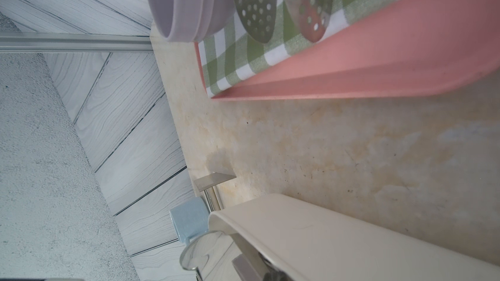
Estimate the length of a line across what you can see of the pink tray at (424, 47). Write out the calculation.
True size ≈ 4.3 cm
Edge pixels: (375, 13), (416, 95)
Size in pixels = sqrt((416 - 375)^2 + (95 - 13)^2) = 92 px
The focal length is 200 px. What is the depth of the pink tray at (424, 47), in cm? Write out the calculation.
Depth = focal length * true size / size in pixels = 200 * 4.3 / 92 = 9.3 cm
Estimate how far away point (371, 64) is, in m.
0.106
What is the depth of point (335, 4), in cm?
10.5
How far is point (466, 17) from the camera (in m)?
0.074
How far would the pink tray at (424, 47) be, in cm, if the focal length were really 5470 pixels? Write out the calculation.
Depth = focal length * true size / size in pixels = 5470 * 4.3 / 92 = 255.7 cm
